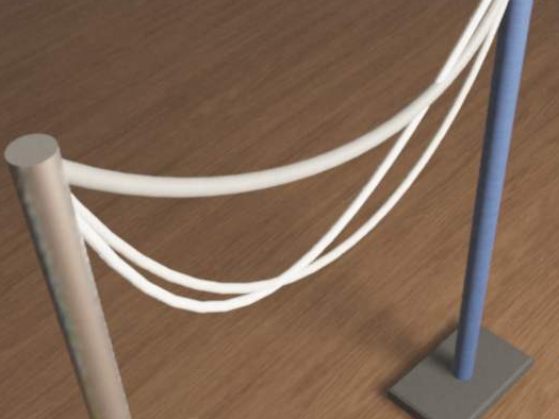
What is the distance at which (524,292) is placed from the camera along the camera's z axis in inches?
31.05

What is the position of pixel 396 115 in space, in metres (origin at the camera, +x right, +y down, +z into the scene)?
(0.060, -0.049, 0.456)

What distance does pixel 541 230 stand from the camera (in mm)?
848

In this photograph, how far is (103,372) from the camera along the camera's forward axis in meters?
0.367

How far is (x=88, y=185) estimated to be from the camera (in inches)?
12.57

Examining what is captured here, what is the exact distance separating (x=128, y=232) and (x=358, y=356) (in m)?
0.272

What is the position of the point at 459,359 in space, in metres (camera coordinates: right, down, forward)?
(0.140, 0.117, 0.687)

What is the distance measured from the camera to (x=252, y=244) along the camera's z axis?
0.852 meters

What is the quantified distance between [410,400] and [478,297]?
10.9 centimetres

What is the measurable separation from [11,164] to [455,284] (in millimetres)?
571

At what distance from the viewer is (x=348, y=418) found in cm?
69.7

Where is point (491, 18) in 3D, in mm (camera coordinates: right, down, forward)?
(113, -102, 471)

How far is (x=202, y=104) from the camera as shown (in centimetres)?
103.3

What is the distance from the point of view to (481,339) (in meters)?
0.732

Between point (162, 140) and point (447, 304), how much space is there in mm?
380

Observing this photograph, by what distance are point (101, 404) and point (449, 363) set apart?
1.317 feet

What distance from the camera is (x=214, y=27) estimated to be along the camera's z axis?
116.6 centimetres
